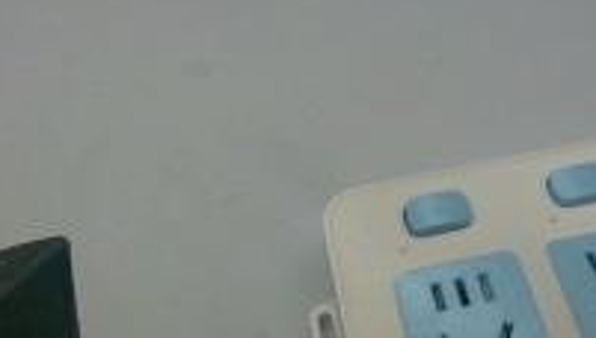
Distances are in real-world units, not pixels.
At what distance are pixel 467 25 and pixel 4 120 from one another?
0.193 meters

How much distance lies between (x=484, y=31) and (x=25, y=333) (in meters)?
0.232

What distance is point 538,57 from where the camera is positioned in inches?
9.99

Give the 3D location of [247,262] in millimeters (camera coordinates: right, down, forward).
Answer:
(-16, 31, 213)

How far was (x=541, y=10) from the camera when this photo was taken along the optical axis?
270 mm

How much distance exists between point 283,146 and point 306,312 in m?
0.068

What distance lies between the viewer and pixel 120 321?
0.205 meters

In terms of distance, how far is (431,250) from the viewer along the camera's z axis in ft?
0.569

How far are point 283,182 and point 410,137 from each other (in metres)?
0.050

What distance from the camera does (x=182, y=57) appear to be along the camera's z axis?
27.9 cm

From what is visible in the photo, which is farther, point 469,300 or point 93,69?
point 93,69

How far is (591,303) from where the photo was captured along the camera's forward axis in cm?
15.8

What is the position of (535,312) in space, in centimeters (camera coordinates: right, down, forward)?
(6.0, 3.6, 15.8)

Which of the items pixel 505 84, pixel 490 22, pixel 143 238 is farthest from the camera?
pixel 490 22

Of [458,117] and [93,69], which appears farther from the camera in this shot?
[93,69]

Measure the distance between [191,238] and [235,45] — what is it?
0.314 ft

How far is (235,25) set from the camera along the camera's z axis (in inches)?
11.32

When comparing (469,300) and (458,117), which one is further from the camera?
(458,117)

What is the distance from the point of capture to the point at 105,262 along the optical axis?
8.66 inches

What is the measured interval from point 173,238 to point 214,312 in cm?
3.3

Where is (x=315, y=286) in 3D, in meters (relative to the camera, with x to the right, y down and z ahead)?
(0.006, 0.038, 0.204)

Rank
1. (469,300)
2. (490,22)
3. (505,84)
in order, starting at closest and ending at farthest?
1. (469,300)
2. (505,84)
3. (490,22)

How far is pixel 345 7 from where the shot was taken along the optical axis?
0.286 metres
